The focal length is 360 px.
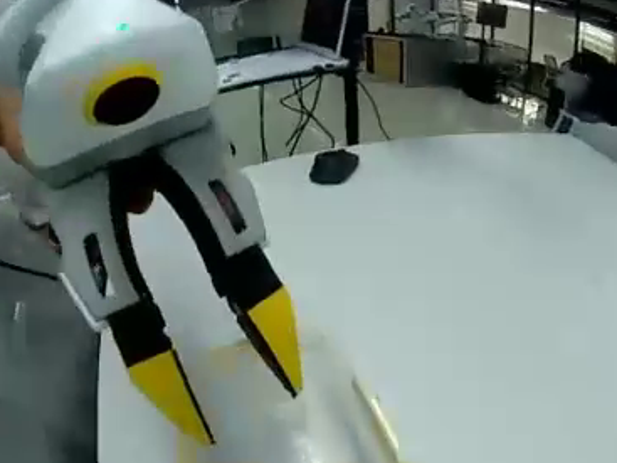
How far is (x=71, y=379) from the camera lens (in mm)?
262

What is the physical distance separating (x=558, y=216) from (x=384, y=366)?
0.408 meters

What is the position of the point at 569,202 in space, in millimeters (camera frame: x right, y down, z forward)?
(451, -72, 496)

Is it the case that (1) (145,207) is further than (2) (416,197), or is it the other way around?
(2) (416,197)

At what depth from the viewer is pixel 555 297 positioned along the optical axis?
1.063 feet

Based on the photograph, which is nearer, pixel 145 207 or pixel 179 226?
pixel 145 207

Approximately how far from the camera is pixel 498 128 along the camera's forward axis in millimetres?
2891

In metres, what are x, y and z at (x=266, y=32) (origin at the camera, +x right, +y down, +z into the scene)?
(-0.617, -3.224, 5.027)

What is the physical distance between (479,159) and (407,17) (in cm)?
468.4

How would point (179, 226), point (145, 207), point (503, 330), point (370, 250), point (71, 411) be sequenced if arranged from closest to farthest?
point (145, 207) < point (71, 411) < point (503, 330) < point (370, 250) < point (179, 226)

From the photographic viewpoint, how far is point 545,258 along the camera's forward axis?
0.379m

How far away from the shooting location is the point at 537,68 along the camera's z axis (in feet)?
11.967

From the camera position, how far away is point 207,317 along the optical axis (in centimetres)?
32.7

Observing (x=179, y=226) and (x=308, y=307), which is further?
(x=179, y=226)

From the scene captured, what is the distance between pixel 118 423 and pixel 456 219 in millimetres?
452

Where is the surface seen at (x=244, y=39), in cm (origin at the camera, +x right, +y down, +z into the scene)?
(-95.3, -310.5, 500.7)

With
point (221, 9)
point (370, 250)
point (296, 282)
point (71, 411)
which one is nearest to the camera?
point (71, 411)

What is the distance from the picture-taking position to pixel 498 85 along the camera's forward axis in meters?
3.868

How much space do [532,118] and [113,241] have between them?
14.326 feet

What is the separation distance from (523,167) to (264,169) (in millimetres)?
495

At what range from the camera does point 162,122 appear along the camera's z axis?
121mm

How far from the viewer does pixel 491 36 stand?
389.7cm

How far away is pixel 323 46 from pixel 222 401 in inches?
27.90
